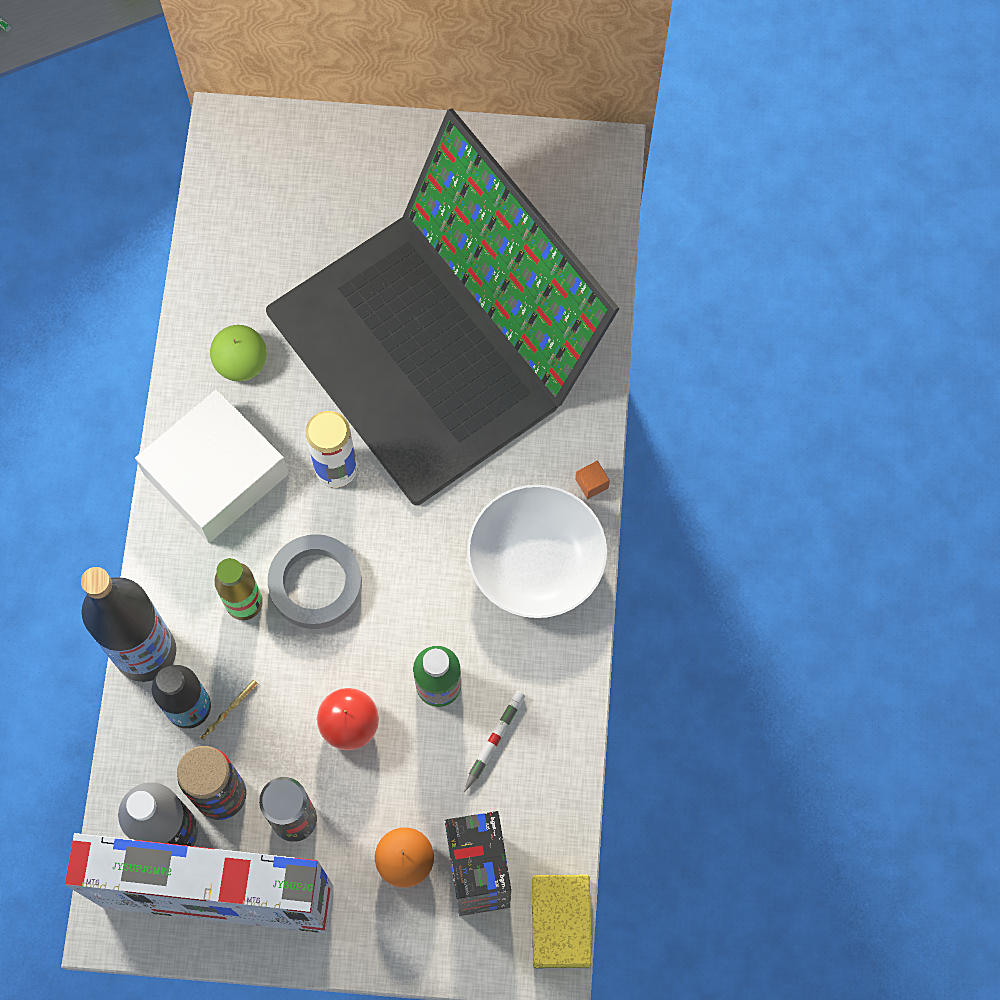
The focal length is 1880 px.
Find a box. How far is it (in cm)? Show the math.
Position in the image: (478, 863)
Edges: (452, 867), (505, 859)
Span in pixels = sqrt((505 - 452)^2 + (867 - 859)^2) = 54 px
Real span: about 5.8 cm
Depth = focal length * real span / span in pixels = 1880 * 5.8 / 54 = 201.9 cm
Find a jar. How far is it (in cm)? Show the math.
Position in the image: (211, 782)
Edges: (188, 798), (233, 767)
Span in pixels = sqrt((233 - 188)^2 + (798 - 767)^2) = 55 px
Real span: about 5.9 cm
Depth = focal length * real span / span in pixels = 1880 * 5.9 / 55 = 201.7 cm
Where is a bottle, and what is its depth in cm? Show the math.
Position in the image: (126, 625)
Edges: (97, 642), (150, 600)
Span in pixels = sqrt((150 - 97)^2 + (642 - 600)^2) = 68 px
Real span: about 7.4 cm
Depth = focal length * real span / span in pixels = 1880 * 7.4 / 68 = 204.6 cm
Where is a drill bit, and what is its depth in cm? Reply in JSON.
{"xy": [231, 707], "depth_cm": 224.5}
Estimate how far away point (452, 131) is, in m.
2.298
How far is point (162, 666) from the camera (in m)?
2.238
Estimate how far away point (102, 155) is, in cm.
345.4
